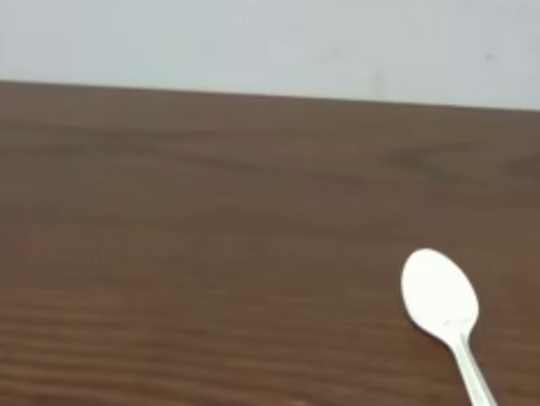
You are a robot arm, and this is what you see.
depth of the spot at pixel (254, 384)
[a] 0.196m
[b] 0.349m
[b] 0.349m
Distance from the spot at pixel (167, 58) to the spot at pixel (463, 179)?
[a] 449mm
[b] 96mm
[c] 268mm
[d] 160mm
[c] 268mm
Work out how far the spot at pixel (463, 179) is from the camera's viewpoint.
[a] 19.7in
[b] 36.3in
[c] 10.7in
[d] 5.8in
[a] 19.7in
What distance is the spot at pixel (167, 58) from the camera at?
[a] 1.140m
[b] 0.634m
[b] 0.634m
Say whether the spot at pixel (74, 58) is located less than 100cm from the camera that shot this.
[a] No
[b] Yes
[b] Yes
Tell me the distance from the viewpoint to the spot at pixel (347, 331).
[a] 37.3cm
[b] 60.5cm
[a] 37.3cm
